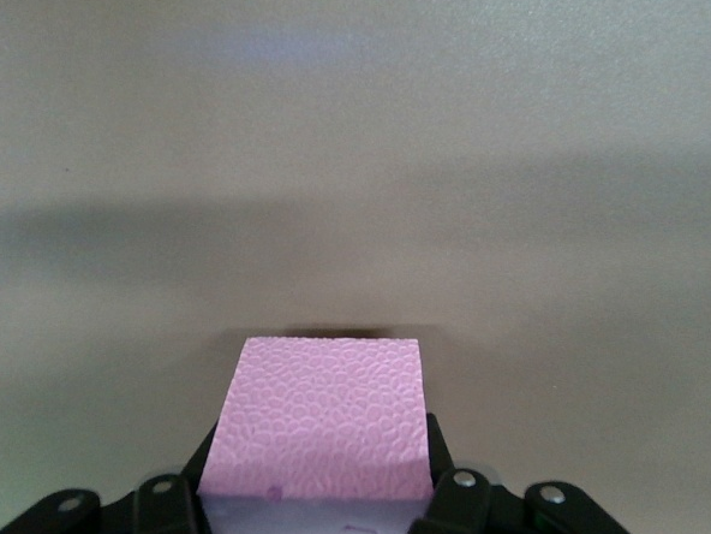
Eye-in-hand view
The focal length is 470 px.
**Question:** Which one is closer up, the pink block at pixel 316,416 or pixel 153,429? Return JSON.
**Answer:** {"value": "pink block at pixel 316,416"}

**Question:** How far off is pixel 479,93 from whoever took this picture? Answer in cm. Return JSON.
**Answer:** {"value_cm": 15.5}

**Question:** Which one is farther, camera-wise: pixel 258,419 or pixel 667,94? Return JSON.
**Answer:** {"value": "pixel 667,94"}

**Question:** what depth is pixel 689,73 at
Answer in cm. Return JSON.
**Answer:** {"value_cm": 15.0}

